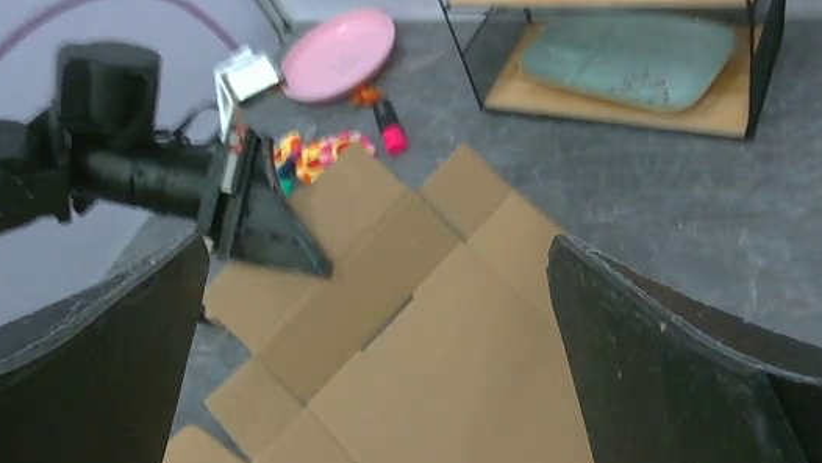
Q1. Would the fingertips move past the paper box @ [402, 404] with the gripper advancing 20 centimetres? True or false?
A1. True

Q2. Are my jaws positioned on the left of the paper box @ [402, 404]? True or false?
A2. True

